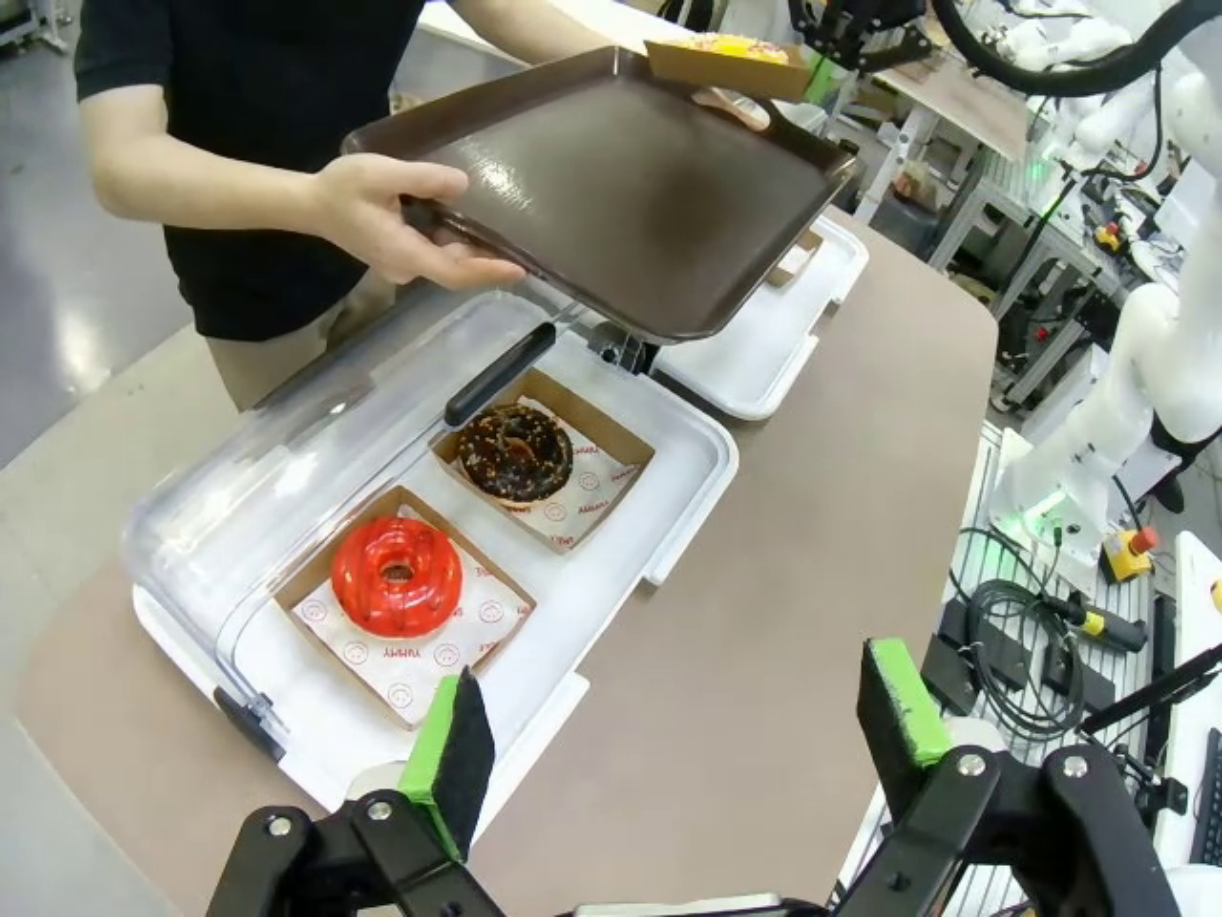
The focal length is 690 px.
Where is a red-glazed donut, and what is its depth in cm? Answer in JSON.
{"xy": [396, 572], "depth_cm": 49.7}
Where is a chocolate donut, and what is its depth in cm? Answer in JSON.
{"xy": [516, 453], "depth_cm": 59.5}
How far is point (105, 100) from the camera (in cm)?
37.7
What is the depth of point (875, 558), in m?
0.73
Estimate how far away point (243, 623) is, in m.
0.43
